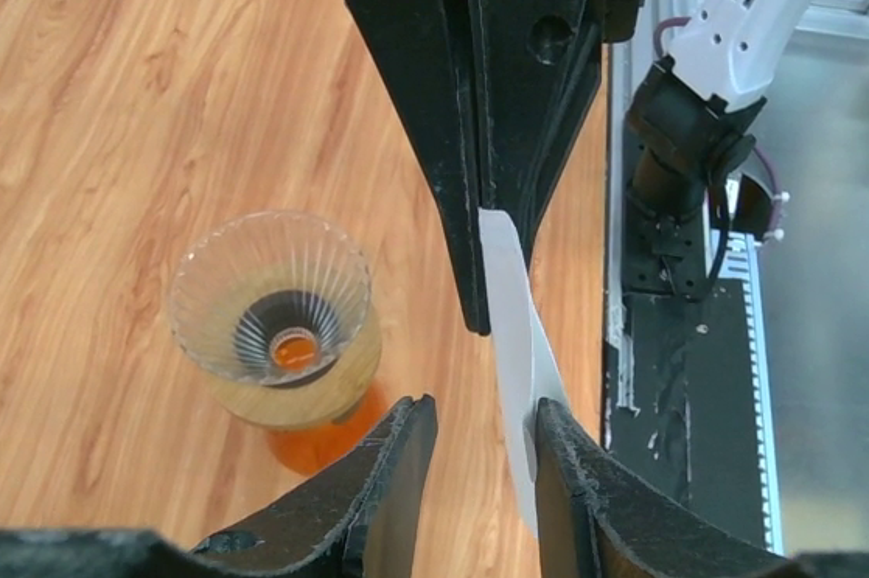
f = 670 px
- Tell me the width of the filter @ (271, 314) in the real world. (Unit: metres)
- about 0.092 metres
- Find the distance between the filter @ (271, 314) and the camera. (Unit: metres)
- about 0.377 metres
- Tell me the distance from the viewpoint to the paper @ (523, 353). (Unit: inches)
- about 6.0 inches
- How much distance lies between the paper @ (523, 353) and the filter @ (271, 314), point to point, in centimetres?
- about 25.8 centimetres
